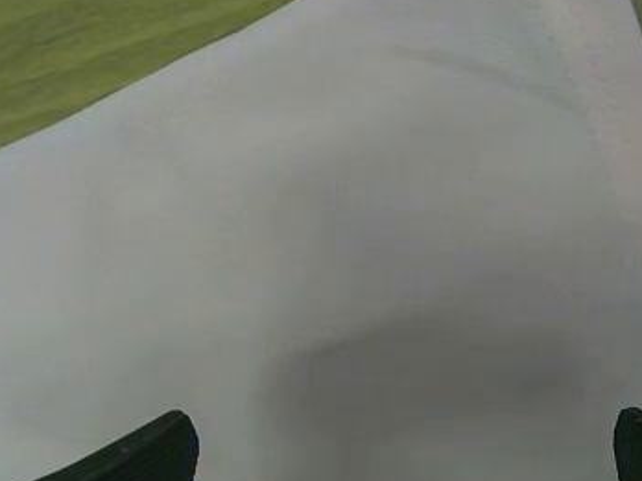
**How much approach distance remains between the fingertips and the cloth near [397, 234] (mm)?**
About 48 mm along the axis.

